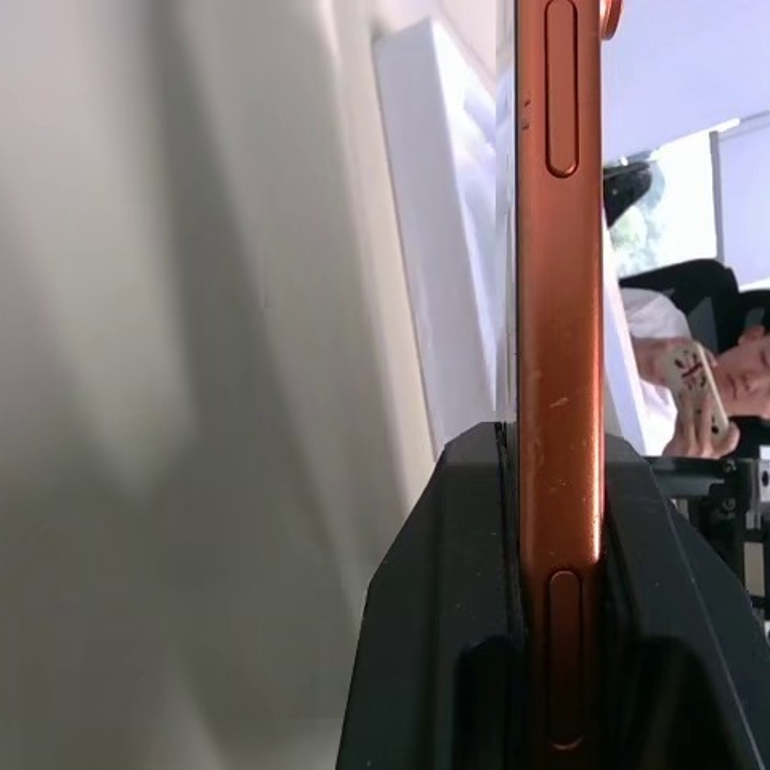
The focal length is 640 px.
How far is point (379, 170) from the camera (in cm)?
20.3
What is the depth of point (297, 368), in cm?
13.8
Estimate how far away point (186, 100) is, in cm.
12.4
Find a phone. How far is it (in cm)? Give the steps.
Position in the image: (685, 368)
Edges: (677, 403), (714, 384)
Apparent span = sqrt((714 - 677)**2 + (403 - 384)**2) = 42 px
True span ~ 6.1 cm
Depth = focal length * true span / apparent span = 640 * 6.1 / 42 = 93.0 cm
